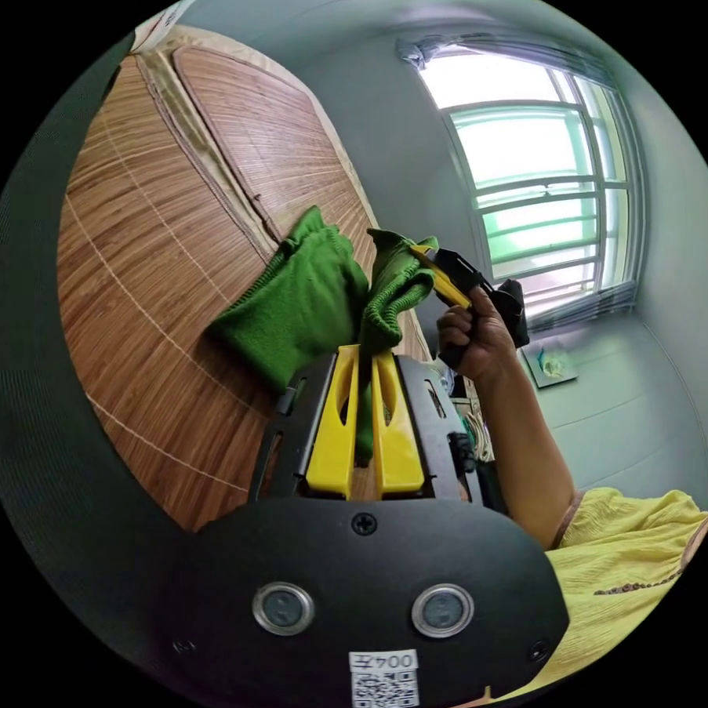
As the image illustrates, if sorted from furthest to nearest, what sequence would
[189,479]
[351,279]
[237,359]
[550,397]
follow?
[550,397], [351,279], [237,359], [189,479]

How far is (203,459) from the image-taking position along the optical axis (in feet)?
0.46

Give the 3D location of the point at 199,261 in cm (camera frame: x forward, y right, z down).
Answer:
(16.0, -13.9, -8.2)

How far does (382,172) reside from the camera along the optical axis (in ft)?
4.16

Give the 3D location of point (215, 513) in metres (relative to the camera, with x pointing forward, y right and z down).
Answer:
(0.132, -0.115, 0.131)

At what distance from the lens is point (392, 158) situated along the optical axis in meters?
1.19

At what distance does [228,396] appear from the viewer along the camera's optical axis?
0.570ft

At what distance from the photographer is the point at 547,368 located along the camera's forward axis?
1778 mm

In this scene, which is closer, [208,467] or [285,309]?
[208,467]

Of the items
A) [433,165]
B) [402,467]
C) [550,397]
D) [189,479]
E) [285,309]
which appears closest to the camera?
[402,467]

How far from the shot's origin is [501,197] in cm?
131.9

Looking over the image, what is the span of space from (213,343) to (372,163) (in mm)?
1734

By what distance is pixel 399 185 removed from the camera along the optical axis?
1.32 m

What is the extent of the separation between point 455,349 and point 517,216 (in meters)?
2.13

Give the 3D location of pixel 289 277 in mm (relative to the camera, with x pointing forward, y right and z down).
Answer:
(246, -76, -90)

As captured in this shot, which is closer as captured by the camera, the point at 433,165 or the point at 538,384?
the point at 433,165

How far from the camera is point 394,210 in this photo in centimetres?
146.6

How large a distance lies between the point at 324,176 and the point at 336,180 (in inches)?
4.23

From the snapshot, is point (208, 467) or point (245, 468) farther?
point (245, 468)

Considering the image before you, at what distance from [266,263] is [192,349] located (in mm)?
135

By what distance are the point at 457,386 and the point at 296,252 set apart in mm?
2163

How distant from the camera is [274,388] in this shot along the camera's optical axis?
0.21m

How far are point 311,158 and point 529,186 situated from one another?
194.2cm
